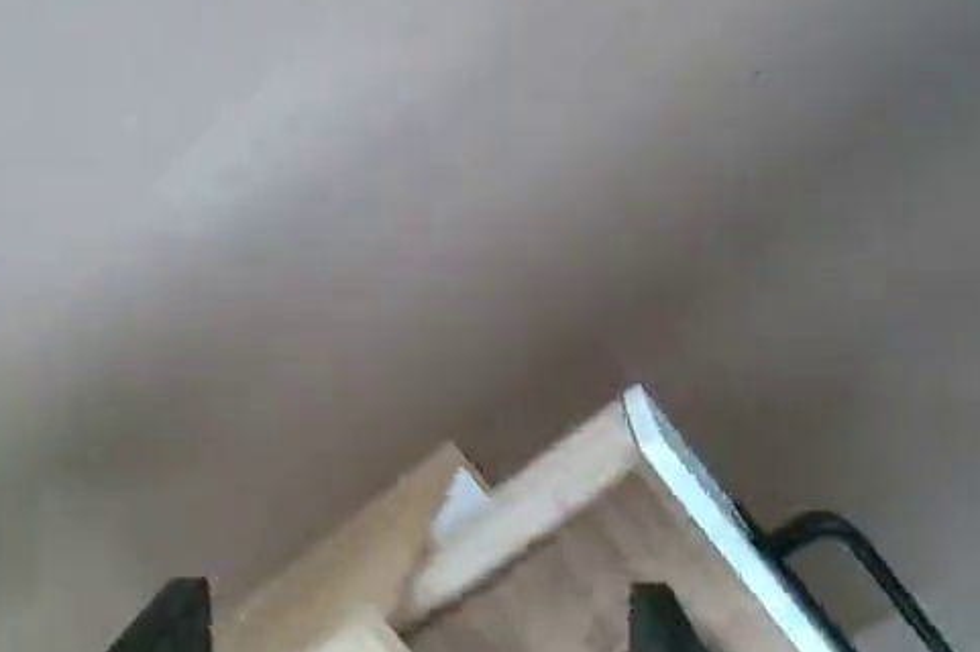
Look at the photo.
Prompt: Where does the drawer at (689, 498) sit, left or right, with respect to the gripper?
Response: Right, as far as I can tell.

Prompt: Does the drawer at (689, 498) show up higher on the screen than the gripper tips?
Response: Yes.

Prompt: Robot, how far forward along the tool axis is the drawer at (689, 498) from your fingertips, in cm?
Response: 12.6 cm forward.

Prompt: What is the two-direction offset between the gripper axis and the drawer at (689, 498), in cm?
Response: It's 8.6 cm right and 2.1 cm down in the gripper's frame.

